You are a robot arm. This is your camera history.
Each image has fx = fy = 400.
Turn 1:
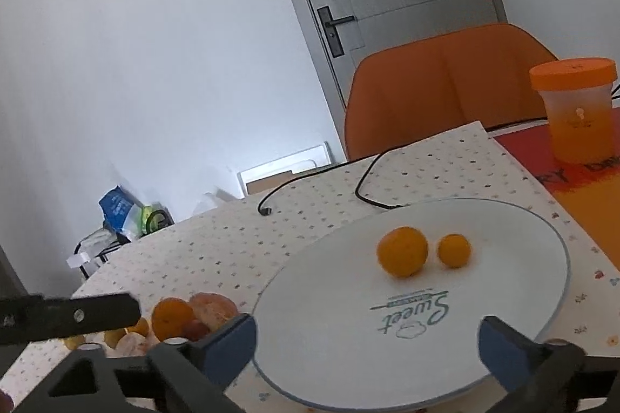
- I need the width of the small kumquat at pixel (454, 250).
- 2.6 centimetres
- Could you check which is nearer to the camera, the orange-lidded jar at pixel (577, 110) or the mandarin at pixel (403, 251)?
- The mandarin
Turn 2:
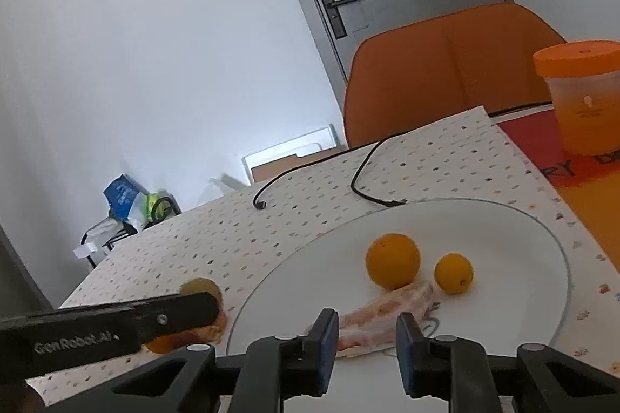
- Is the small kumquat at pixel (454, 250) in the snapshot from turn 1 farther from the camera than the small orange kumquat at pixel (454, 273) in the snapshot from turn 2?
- Yes
